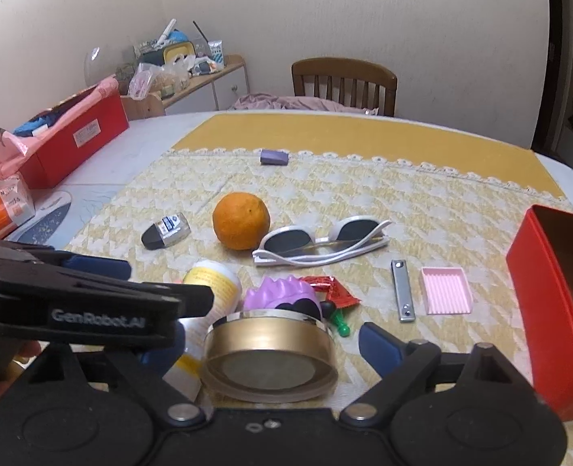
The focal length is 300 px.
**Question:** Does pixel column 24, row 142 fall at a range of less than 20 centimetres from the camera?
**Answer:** No.

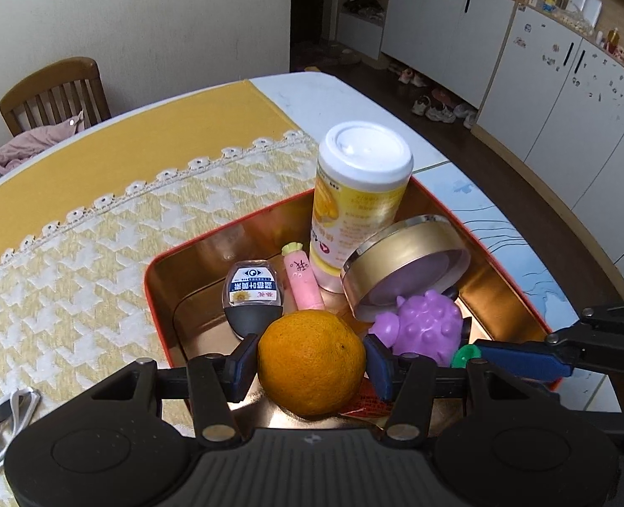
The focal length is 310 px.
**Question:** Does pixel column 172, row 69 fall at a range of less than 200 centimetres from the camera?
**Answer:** Yes.

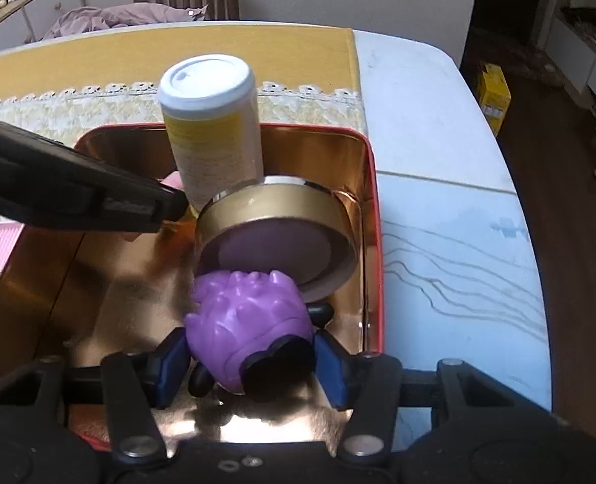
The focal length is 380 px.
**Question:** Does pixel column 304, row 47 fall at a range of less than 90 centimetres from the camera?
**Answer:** Yes.

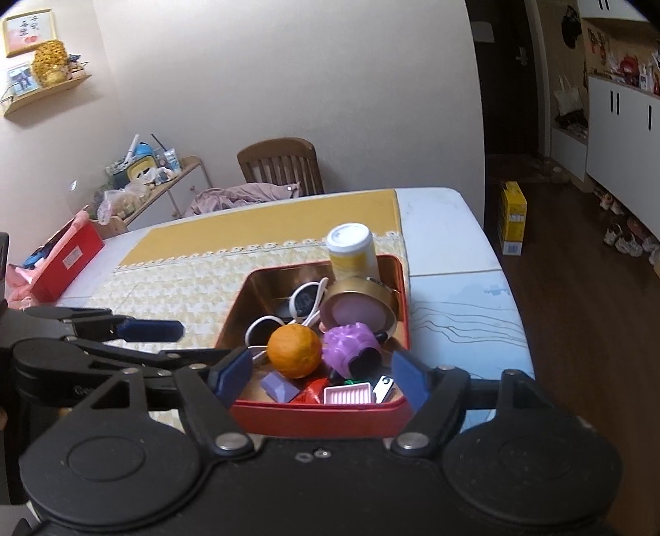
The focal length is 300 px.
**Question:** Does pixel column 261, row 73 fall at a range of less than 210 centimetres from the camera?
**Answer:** Yes.

